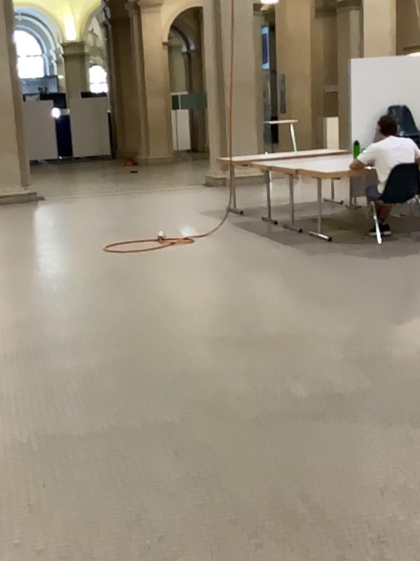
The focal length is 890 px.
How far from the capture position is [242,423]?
4262 millimetres

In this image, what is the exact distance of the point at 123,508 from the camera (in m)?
3.42

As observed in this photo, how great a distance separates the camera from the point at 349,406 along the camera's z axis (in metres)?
4.43

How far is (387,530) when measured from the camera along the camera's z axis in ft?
10.4
